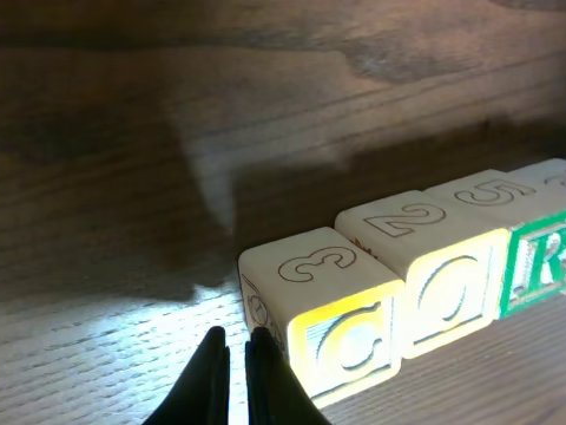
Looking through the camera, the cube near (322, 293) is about 0.083 metres away.
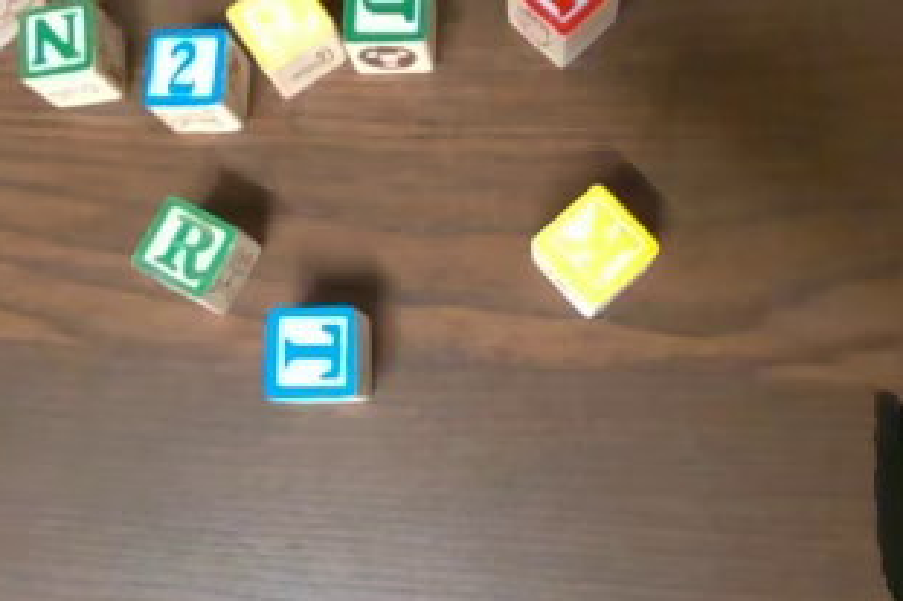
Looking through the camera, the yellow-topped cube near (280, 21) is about 0.342 metres away.
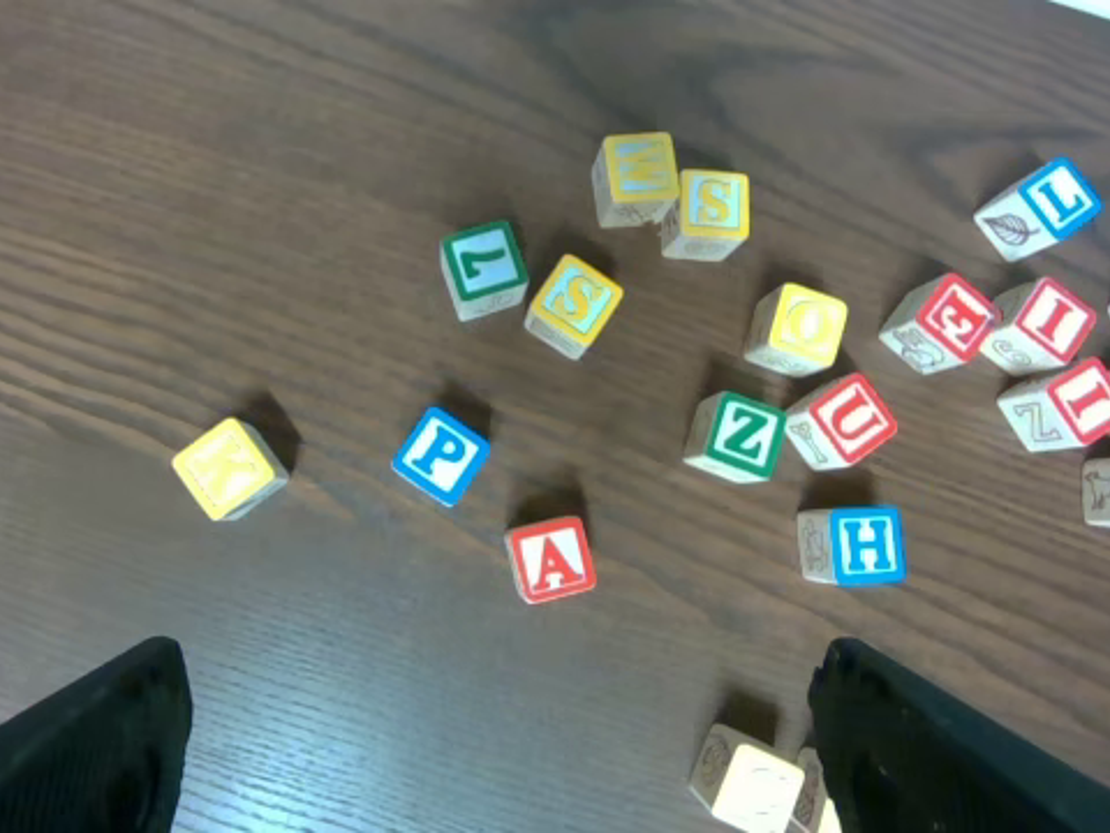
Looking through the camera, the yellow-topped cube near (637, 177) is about 0.323 metres away.
